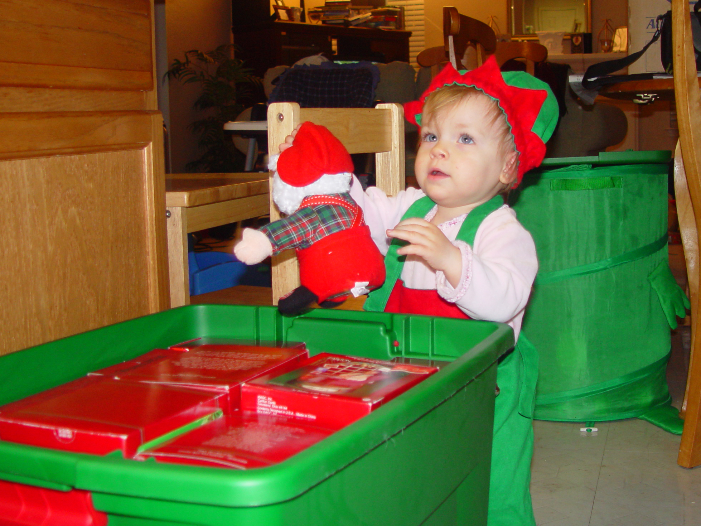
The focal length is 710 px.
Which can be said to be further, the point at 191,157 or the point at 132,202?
the point at 191,157

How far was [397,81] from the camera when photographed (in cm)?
286

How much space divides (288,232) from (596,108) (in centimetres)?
179

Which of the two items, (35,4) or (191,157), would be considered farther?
(191,157)

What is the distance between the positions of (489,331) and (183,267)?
25.7 inches

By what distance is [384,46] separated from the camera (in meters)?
6.23

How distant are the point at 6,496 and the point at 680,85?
4.26 ft

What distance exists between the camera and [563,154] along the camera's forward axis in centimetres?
237

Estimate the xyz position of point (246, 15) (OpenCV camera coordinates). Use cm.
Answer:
(-83, -198, 567)

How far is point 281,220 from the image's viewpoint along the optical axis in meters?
0.89

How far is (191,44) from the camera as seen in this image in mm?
5443

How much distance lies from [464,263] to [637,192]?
86cm

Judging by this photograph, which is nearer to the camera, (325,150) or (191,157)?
(325,150)

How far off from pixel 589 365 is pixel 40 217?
45.6 inches

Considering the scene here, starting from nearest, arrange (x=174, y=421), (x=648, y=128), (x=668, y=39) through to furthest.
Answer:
(x=174, y=421), (x=668, y=39), (x=648, y=128)

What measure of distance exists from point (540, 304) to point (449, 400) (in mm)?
1019

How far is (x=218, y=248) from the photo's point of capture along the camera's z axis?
399cm

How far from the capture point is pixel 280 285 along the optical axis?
3.75 feet

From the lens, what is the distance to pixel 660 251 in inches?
63.1

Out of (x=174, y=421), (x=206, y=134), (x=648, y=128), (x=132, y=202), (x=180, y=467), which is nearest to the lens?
(x=180, y=467)

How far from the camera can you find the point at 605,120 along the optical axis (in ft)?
7.90

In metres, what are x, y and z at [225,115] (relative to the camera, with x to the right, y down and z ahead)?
(-0.90, -1.07, 5.18)

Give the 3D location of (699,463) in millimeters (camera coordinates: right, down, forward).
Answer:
(690, 397, 1398)
